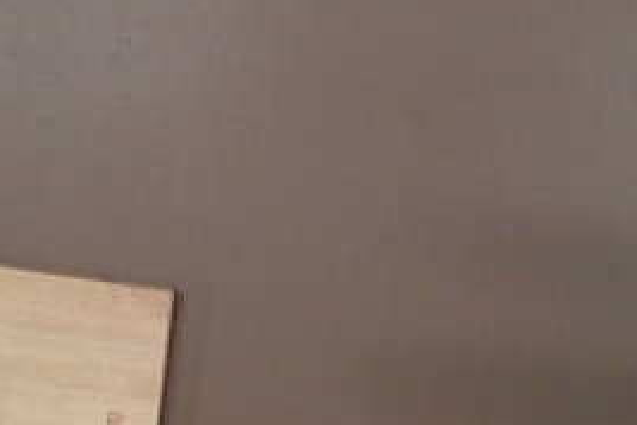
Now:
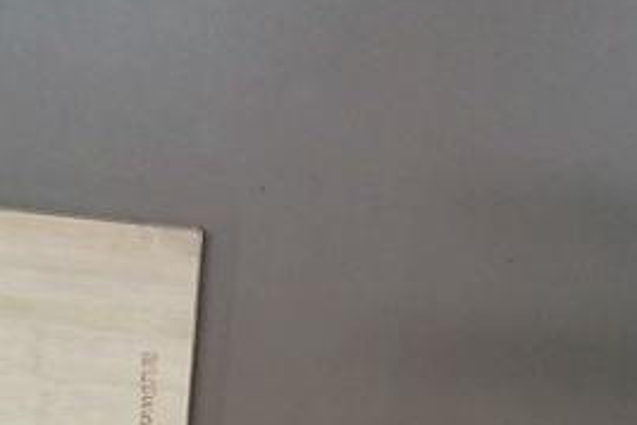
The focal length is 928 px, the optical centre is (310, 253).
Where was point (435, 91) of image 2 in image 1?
[412, 160]
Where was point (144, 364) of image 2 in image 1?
[109, 423]
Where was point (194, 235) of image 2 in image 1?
[165, 295]
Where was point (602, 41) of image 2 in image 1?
[580, 116]
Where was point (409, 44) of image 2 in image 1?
[387, 111]
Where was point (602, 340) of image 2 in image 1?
[573, 414]
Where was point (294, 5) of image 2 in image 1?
[274, 69]
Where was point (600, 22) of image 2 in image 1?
[578, 97]
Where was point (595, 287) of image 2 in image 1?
[567, 361]
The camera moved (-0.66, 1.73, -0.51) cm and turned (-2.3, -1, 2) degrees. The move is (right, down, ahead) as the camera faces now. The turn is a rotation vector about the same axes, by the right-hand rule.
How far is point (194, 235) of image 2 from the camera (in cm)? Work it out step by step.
In image 1: (165, 295)
Lens distortion: small
Corrected for the turn = (165, 295) rotated by (2.3, 1, -2) degrees = (183, 262)
Disparity in y = 262 - 235 = 27 px
Pixels from centre = 262 - 253 = 9 px
Depth = (focal length * move down - pixels from centre * move ahead) / disparity = (928 * 1.73 - 9 * (-0.51)) / 27 = (1605.44 - (-4.59)) / 27 = 1610.03 / 27 = 59.6 cm
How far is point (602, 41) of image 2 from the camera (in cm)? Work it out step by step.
In image 1: (580, 116)
Lens distortion: small
Corrected for the turn = (580, 116) rotated by (2.3, 1, -2) degrees = (594, 67)
Disparity in y = 67 - 41 = 26 px
Pixels from centre = 67 - 253 = -186 px
Depth = (focal length * move down - pixels from centre * move ahead) / disparity = (928 * 1.73 - (-186) * (-0.51)) / 26 = (1605.44 - 94.86) / 26 = 1510.58 / 26 = 58.1 cm
